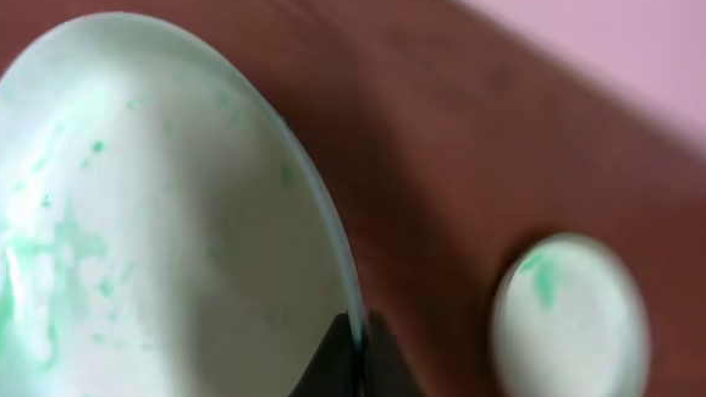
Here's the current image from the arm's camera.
Estimate how far from the lens the spot at pixel column 417, row 108 is.
a) 43.5cm b) 25.1cm
a
Pick the nearer of the spot at pixel column 461, row 312 and the spot at pixel column 481, row 156.
a) the spot at pixel column 461, row 312 b) the spot at pixel column 481, row 156
a
How far into the scene is the spot at pixel column 327, row 98, counting from the camera?
a) 68.4cm b) 119.7cm c) 209.6cm d) 39.0cm
d
How far away from the viewer does the spot at pixel column 588, row 374 sit?
a) 14.2cm b) 41.4cm c) 24.3cm d) 70.7cm
b
How far from the camera would you say the spot at pixel column 684, row 20 is?
a) 24.7cm b) 79.5cm c) 44.3cm
c
Can you tell how far the spot at pixel column 348, row 53 is from the camera?
a) 13.9cm b) 24.1cm c) 41.7cm d) 8.0cm
c
